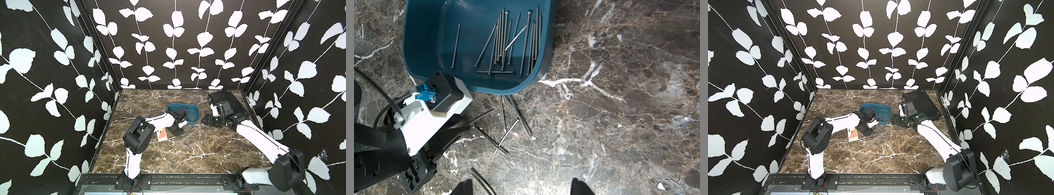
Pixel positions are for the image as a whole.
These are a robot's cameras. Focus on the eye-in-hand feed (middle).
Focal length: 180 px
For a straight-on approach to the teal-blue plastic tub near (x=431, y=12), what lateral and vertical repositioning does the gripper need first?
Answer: 16.0 centimetres left, 5.4 centimetres up
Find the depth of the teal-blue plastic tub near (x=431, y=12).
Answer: about 32.1 centimetres
